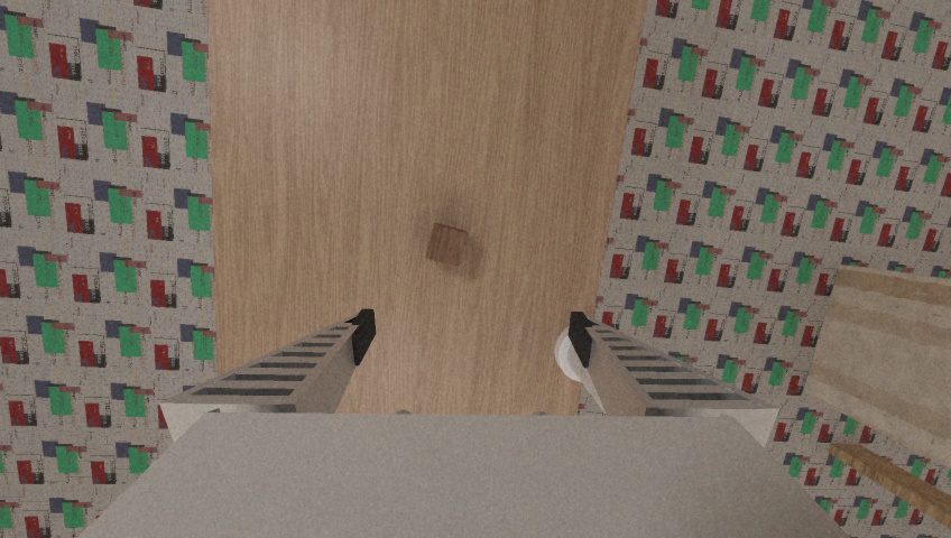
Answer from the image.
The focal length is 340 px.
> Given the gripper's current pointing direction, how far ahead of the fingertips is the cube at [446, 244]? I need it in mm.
Around 268 mm forward.
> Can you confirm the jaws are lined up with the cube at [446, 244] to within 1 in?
No
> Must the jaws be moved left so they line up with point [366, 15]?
Yes
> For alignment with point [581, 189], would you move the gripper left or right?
Right, judging by the image.
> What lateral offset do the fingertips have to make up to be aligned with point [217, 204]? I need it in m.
Should be 0.320 m left.
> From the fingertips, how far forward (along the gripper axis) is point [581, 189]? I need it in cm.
Roughly 34.2 cm ahead of the tips.
